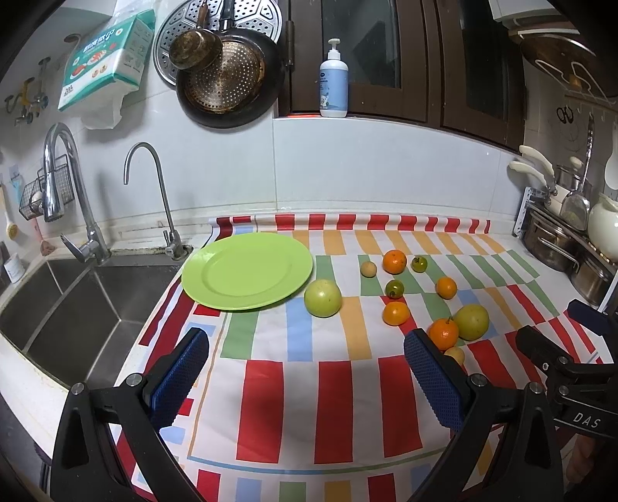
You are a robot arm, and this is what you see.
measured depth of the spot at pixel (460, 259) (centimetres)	42.3
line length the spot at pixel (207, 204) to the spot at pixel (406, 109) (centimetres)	53.5
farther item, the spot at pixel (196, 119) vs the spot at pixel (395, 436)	spot at pixel (196, 119)
